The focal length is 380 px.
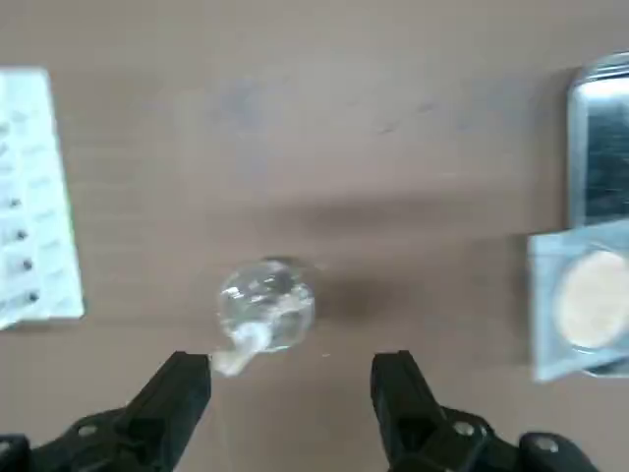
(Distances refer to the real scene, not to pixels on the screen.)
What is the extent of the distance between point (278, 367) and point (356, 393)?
8.0 centimetres

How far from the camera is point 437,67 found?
0.30 metres

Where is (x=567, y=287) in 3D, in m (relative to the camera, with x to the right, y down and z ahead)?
(0.201, 0.038, 0.304)

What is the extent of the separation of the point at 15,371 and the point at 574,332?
1.733ft

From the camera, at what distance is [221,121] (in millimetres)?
320

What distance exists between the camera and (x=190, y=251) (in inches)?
13.61

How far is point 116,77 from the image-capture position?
0.32 metres

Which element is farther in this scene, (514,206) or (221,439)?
(221,439)

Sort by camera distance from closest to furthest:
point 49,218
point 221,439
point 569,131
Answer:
point 569,131, point 49,218, point 221,439

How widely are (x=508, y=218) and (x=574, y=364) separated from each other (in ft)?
0.45

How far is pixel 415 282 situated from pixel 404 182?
3.55 inches

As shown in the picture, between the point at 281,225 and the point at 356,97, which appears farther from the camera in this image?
the point at 281,225

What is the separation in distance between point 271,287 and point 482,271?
0.611ft

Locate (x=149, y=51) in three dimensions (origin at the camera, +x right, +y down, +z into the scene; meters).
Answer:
(-0.138, -0.155, 0.311)

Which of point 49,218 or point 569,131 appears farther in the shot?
point 49,218

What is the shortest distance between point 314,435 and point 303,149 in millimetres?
279

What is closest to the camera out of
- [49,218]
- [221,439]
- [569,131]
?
[569,131]

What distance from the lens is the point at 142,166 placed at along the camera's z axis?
332 mm

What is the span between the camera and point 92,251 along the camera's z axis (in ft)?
1.15

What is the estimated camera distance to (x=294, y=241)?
1.111ft

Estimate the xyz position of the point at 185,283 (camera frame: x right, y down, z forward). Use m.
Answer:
(-0.123, 0.041, 0.353)

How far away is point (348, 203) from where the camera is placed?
32.9cm

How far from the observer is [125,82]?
0.32 m
